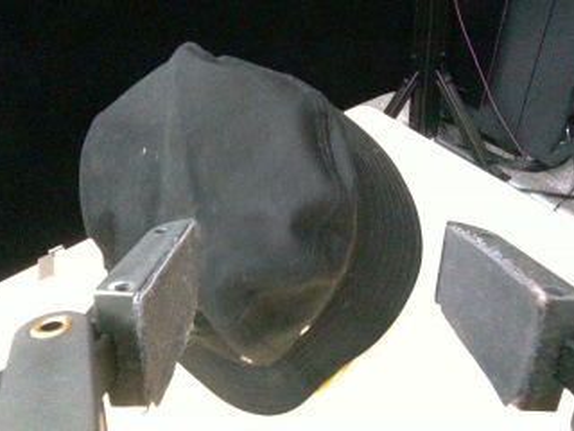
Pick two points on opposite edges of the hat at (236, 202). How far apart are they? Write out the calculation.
True size ≈ 24.3 cm
Endpoints: (137, 82), (362, 353)
Apparent size = √((362 - 137)² + (353 - 82)²) = 352 px
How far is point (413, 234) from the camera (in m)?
0.31
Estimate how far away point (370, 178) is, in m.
0.29
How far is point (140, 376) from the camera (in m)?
0.07
